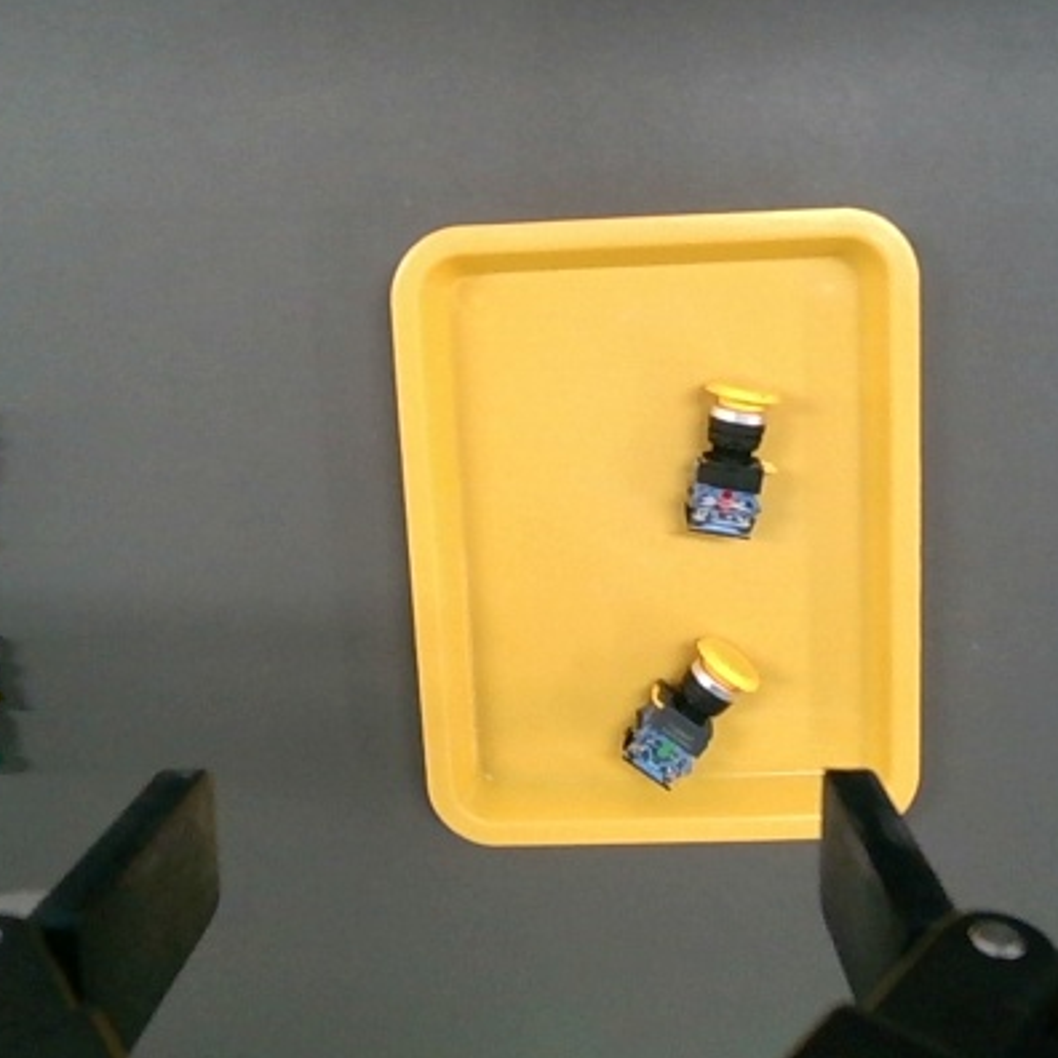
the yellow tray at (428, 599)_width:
269 millimetres
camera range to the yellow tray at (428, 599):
549 millimetres
